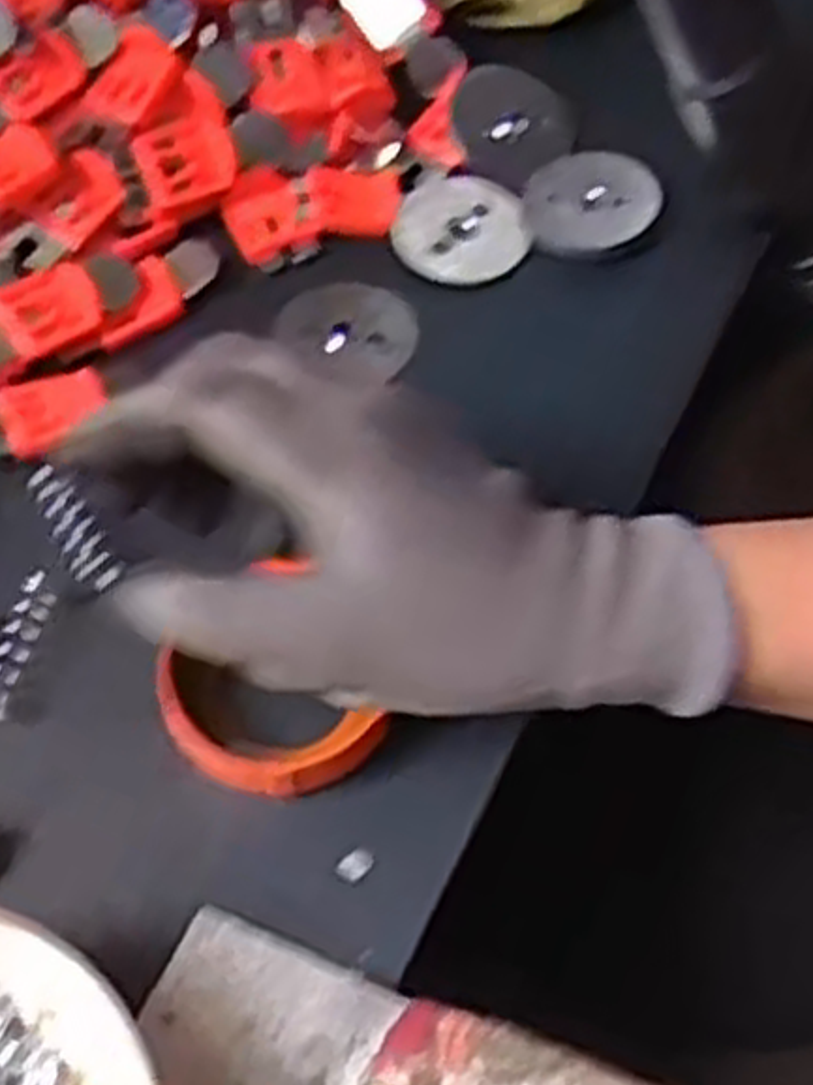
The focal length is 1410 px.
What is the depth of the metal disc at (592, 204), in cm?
49.2
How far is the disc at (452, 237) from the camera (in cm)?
49.4
